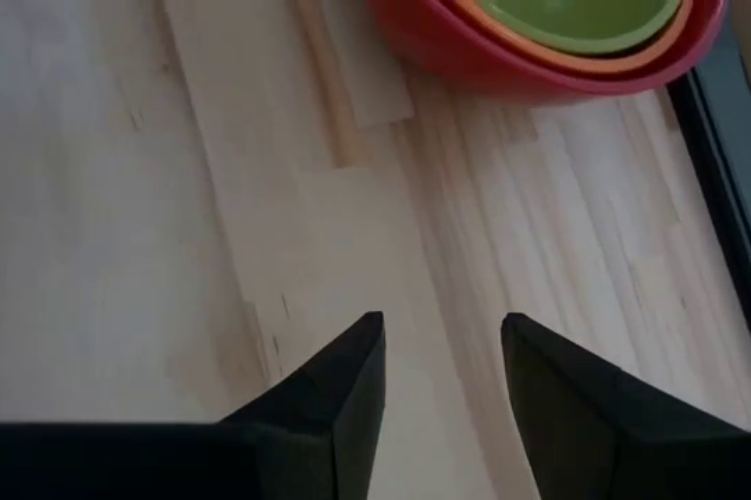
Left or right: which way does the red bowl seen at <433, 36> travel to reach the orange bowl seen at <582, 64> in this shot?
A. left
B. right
B
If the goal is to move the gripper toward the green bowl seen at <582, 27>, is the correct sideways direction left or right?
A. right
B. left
A
